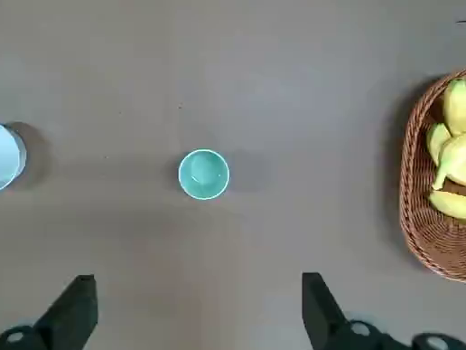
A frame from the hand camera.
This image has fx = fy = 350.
* **fingers to the green cup near <203, 170> forward along the gripper's axis (centimetres):** 43.6
